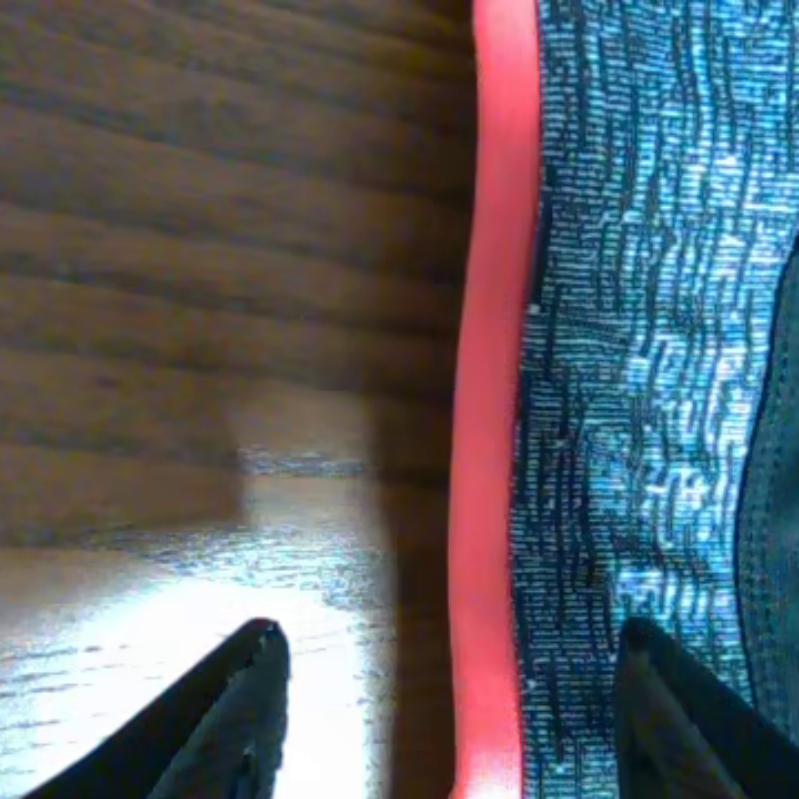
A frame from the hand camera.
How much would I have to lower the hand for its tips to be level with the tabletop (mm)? 31 mm
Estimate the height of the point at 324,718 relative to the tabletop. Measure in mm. 0 mm
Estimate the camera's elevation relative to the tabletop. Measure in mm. 115 mm
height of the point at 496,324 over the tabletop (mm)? 15 mm
